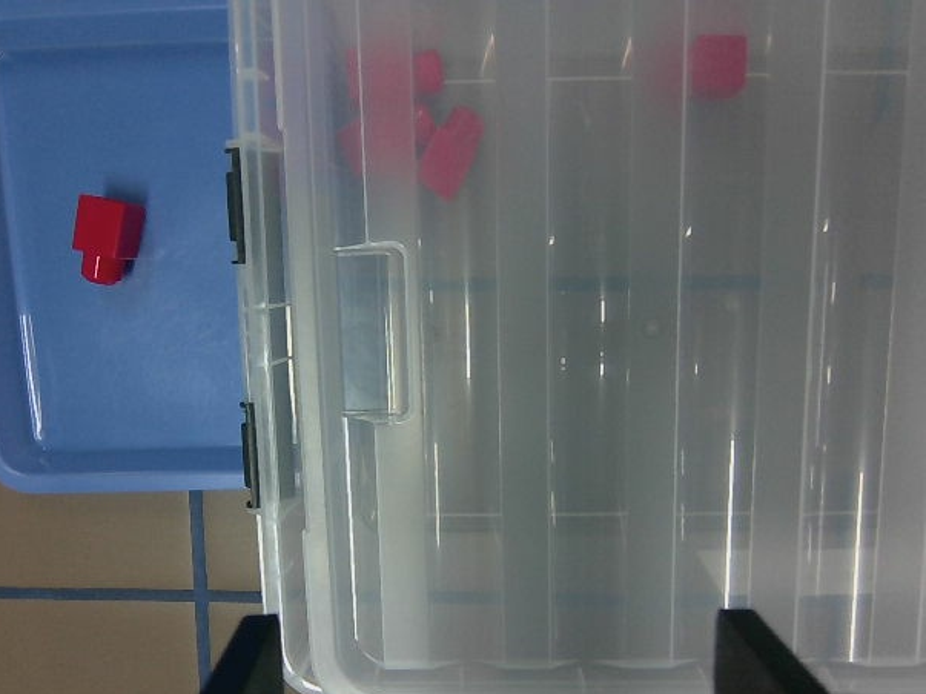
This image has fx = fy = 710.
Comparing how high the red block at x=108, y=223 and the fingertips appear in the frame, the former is higher.
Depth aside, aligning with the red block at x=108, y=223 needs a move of 0.235 m left and 0.120 m up.
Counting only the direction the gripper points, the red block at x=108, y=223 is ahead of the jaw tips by 0.326 m.
